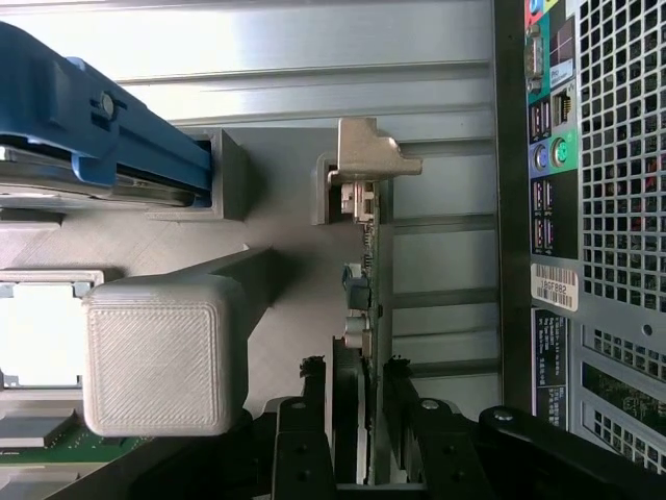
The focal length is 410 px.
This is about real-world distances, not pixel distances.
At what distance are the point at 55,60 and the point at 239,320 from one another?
5.5 cm

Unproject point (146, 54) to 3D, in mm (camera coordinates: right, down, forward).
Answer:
(-96, -104, 210)

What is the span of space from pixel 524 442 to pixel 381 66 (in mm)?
186

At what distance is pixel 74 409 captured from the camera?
0.701ft

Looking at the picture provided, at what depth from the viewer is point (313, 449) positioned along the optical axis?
0.272 ft

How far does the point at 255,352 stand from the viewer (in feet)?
0.712

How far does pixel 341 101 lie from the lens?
21.3cm

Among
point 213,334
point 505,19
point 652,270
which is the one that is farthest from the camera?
point 505,19

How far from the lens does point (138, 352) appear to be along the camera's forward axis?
0.073 m

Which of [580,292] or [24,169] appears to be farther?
[580,292]

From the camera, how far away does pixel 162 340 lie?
0.239ft

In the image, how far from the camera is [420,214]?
218 millimetres

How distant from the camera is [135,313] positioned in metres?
0.072

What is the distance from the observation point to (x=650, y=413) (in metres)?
0.157

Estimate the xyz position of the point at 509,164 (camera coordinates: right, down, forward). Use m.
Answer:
(0.087, -0.044, 0.199)

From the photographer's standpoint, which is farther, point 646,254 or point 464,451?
point 646,254

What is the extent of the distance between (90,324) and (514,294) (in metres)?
0.191

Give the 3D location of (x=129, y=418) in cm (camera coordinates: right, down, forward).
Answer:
(-3.7, 3.0, 7.4)

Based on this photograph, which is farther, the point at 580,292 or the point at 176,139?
the point at 580,292

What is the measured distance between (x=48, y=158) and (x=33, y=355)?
6.51 inches

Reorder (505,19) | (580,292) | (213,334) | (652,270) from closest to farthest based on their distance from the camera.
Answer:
1. (213,334)
2. (652,270)
3. (580,292)
4. (505,19)

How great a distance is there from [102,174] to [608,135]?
0.163m

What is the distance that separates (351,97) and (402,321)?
0.399ft
